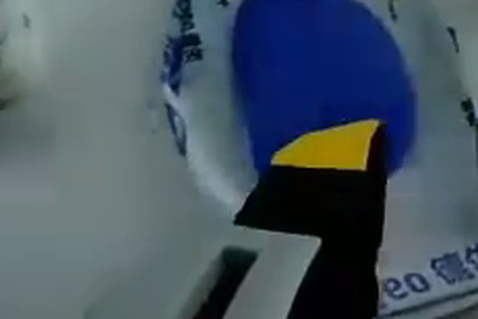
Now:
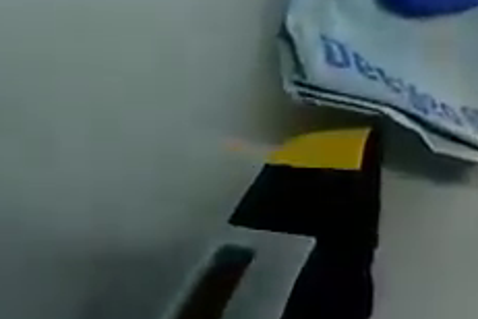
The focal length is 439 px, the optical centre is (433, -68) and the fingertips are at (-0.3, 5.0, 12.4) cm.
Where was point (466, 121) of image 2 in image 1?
[437, 278]
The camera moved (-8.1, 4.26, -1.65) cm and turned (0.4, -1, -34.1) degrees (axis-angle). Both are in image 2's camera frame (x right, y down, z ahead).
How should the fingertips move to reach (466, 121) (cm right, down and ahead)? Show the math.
Match in image 1: (437, 278)
Lens distortion: too large to triangulate
Depth ≈ 14.1 cm
Right of the camera ≈ 1.2 cm
Down from the camera ≈ 6.5 cm
From the fingertips = (right, down, depth) - fingertips = (1.2, 6.5, 14.1) - (-0.3, 5.0, 12.4) = (1.5, 1.5, 1.7) cm
Would the fingertips close on that exact spot? no
